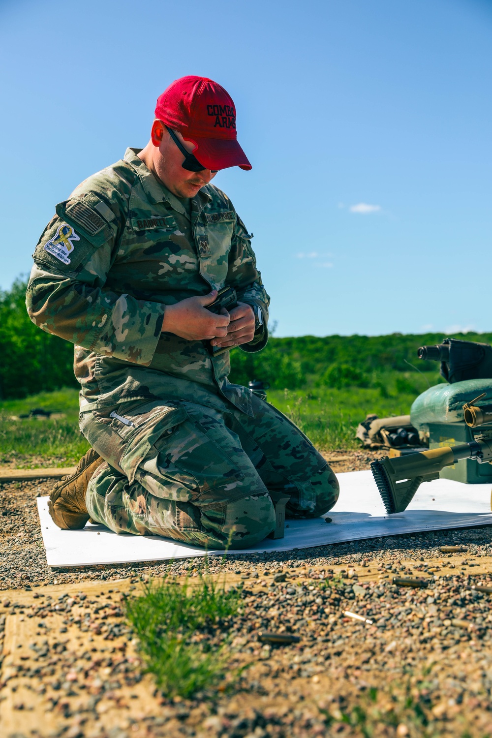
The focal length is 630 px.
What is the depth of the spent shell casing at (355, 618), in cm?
211.9
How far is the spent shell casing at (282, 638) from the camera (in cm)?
192.1
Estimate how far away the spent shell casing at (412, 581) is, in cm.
240.0
